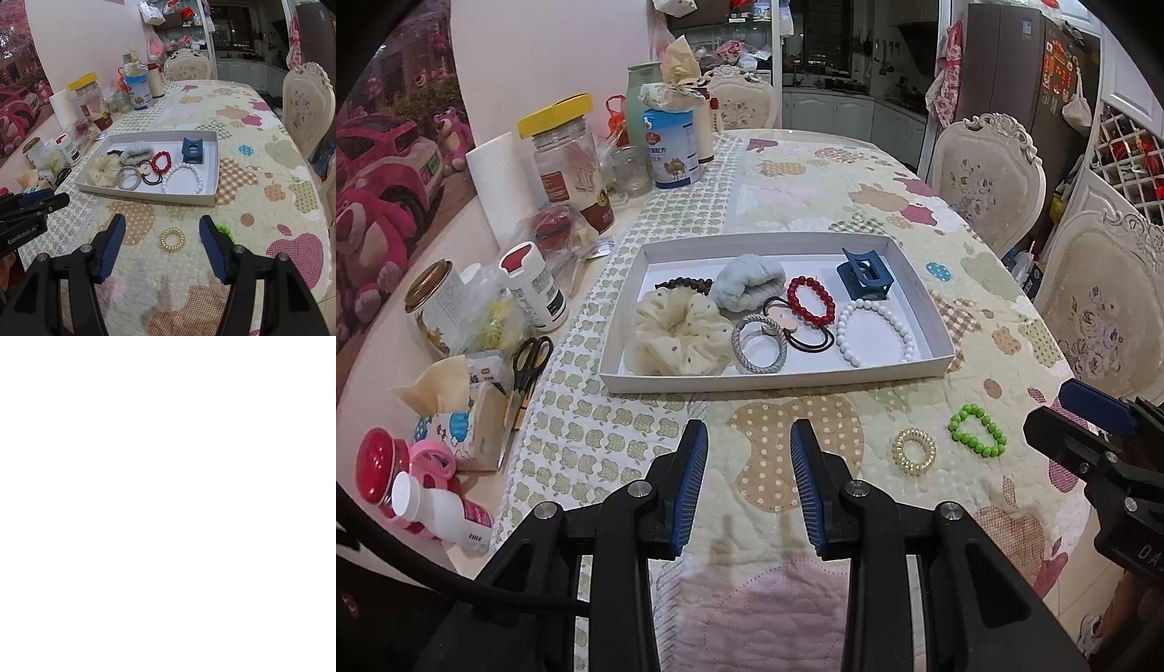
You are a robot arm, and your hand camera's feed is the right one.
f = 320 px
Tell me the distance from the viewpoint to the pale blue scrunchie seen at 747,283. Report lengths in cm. 31.2
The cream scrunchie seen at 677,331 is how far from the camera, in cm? 30.2
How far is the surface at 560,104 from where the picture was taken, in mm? 287
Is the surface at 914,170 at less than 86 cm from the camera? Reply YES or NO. NO
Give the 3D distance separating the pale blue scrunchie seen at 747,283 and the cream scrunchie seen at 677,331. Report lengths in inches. 3.3
